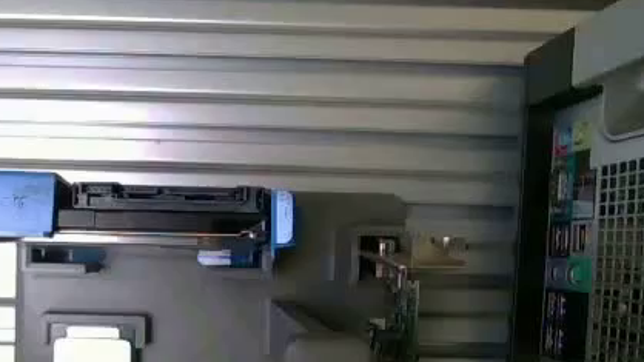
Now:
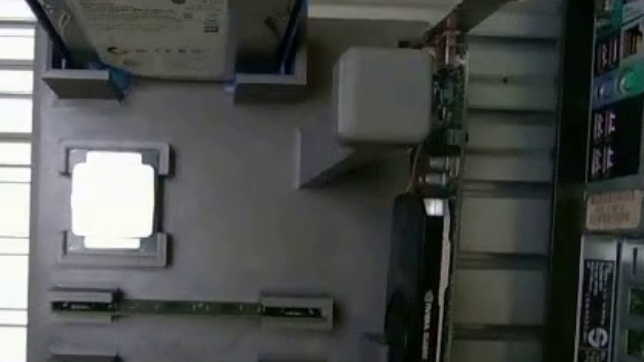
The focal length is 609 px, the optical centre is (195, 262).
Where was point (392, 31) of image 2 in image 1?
[357, 204]
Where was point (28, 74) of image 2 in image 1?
[11, 241]
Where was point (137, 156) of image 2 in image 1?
[115, 331]
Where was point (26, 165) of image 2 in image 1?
[11, 328]
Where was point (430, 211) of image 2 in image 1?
out of view
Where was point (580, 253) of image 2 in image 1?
out of view
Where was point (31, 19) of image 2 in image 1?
hidden
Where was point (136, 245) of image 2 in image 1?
out of view
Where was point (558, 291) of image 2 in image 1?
out of view
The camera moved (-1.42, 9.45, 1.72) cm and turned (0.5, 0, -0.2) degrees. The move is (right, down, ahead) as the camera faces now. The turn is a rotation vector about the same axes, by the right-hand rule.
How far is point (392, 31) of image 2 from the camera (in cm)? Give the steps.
Same point in image 1: (357, 204)
Lens distortion: small
Corrected for the turn = (357, 204) rotated by (-0.5, 0, 0.2) degrees = (357, 210)
Shift in y = 210 - 31 = 179 px
Pixels from centre = 210 - 262 = -52 px
Depth = (focal length * move down - pixels from centre * move ahead) / shift = (609 * 9.45 - (-52) * 1.72) / 179 = (5755.05 - (-89.44)) / 179 = 5844.49 / 179 = 32.7 cm
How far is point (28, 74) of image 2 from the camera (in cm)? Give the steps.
Same point in image 1: (11, 241)
Lens distortion: small
Corrected for the turn = (11, 241) rotated by (-0.5, 0, 0.2) degrees = (11, 246)
Shift in y = 246 - 74 = 172 px
Pixels from centre = 246 - 262 = -16 px
Depth = (focal length * move down - pixels from centre * move ahead) / shift = (609 * 9.45 - (-16) * 1.72) / 172 = (5755.05 - (-27.52)) / 172 = 5782.57 / 172 = 33.6 cm
